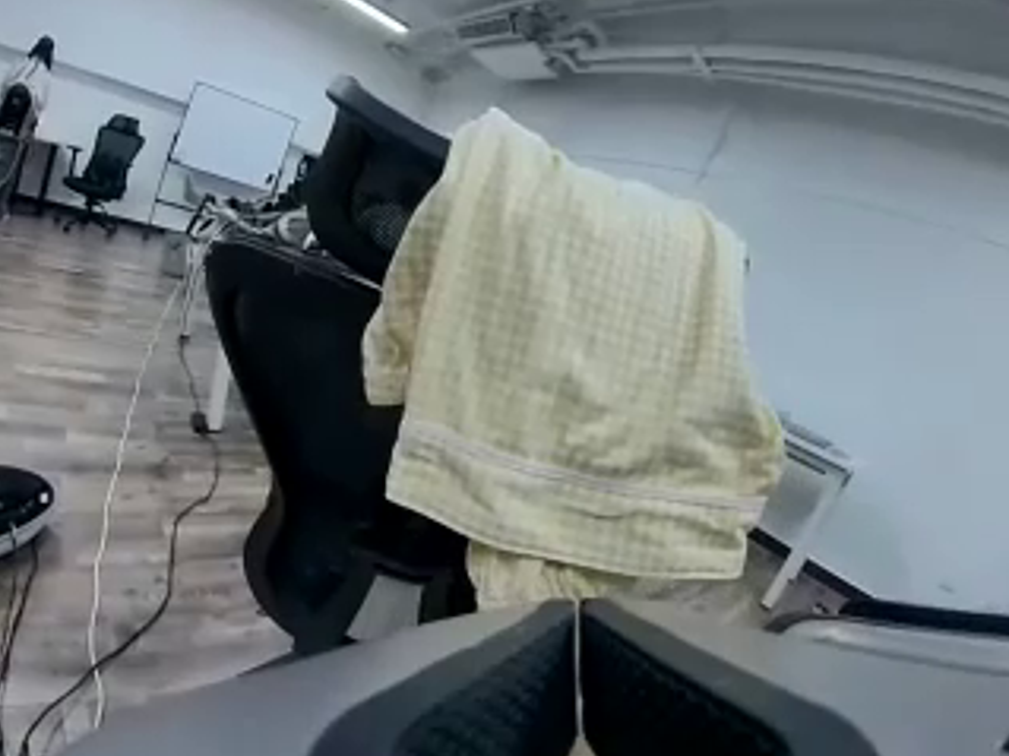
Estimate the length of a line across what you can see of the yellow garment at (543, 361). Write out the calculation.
Real size ~ 18.4 cm
Edges: (361, 352), (753, 372)
Size in the image = sqrt((753 - 361)**2 + (372 - 352)**2) = 393 px
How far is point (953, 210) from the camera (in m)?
2.168
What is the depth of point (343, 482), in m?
0.516
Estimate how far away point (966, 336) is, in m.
2.084
